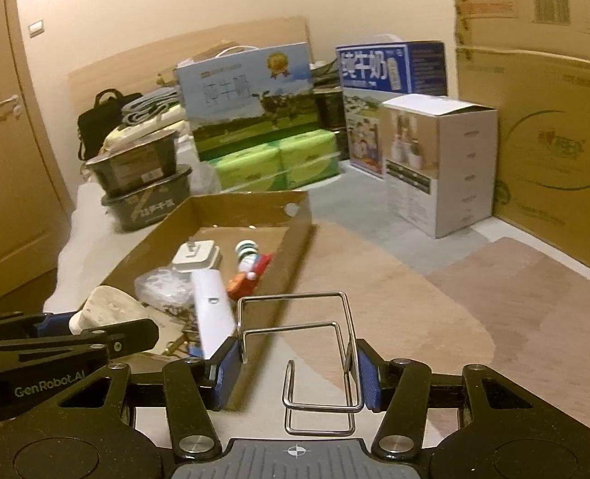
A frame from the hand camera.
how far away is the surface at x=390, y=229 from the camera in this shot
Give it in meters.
Around 0.51 m.

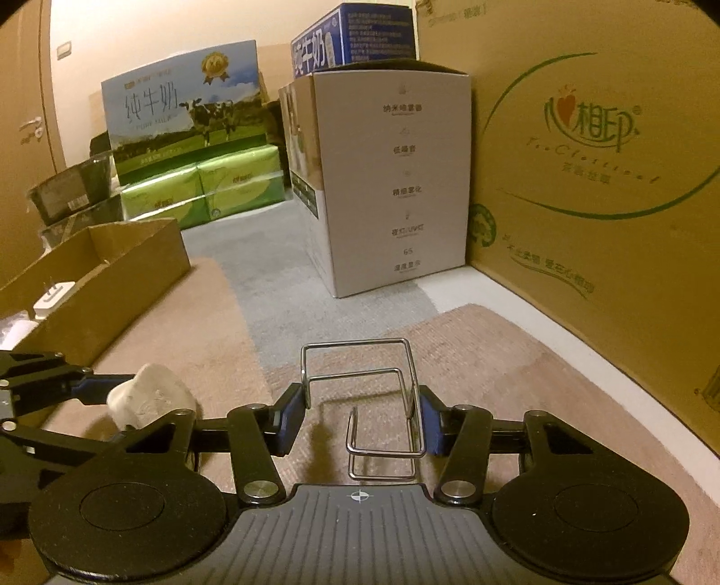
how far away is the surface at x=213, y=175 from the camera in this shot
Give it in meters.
Around 0.45 m.

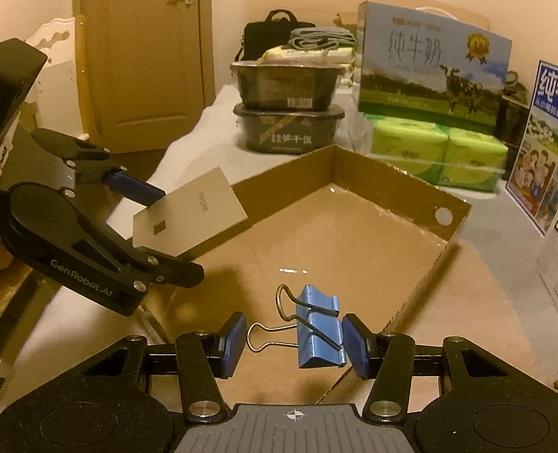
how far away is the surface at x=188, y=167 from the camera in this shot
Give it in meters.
Around 0.52 m.

